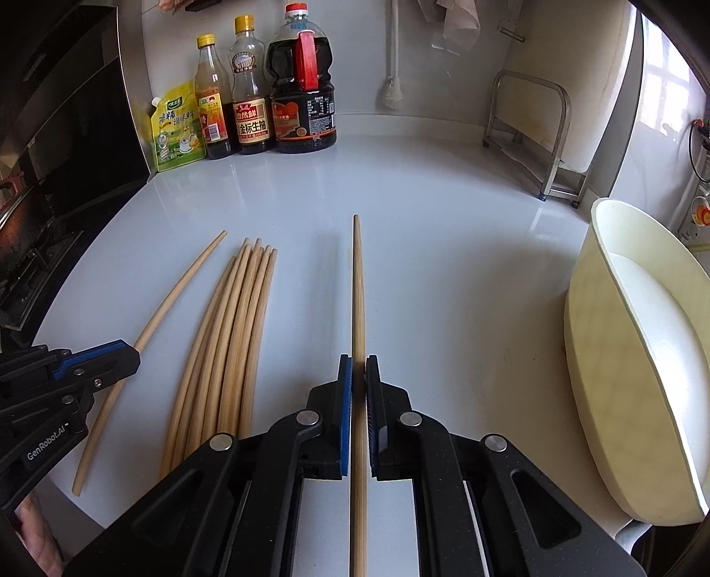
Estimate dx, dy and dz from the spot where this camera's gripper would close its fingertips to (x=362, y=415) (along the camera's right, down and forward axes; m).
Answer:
(0.001, 0.010, -0.024)

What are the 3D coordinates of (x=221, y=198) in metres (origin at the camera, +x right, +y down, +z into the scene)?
(-0.167, -0.129, 0.289)

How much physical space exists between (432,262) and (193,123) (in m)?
0.501

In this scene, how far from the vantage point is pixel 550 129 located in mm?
233

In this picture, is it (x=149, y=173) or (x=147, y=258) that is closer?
(x=147, y=258)

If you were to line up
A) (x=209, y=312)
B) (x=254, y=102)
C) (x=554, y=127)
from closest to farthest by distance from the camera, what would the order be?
1. (x=209, y=312)
2. (x=554, y=127)
3. (x=254, y=102)

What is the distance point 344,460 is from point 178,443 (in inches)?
4.31

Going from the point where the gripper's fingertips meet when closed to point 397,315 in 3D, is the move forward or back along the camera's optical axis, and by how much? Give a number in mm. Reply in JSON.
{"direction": "forward", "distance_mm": 44}

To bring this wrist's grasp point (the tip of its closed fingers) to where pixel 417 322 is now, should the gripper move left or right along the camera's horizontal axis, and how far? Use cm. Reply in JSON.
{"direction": "right", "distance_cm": 3.7}

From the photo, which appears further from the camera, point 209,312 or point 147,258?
point 147,258

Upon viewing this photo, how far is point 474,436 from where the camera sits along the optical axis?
0.397 ft

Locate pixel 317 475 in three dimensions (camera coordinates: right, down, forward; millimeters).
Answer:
(-11, 48, 65)

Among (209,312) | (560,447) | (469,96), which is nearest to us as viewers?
(560,447)

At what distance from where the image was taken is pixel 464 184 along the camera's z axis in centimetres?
29.9

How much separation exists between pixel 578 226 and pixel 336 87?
43.8cm

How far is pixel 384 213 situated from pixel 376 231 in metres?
0.030

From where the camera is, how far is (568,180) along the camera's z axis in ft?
0.915

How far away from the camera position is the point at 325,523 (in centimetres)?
9.6

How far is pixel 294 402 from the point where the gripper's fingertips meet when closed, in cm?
3.9

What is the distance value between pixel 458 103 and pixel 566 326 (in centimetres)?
44.4

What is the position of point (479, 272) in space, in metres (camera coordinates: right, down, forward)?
(0.097, -0.024, 0.198)

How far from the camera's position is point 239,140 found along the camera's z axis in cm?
37.2

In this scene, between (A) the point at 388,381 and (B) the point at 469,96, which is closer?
(A) the point at 388,381

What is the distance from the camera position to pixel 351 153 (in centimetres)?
36.2

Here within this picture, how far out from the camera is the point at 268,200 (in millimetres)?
275

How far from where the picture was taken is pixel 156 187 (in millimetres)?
355

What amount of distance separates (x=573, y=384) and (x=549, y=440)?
3.7cm
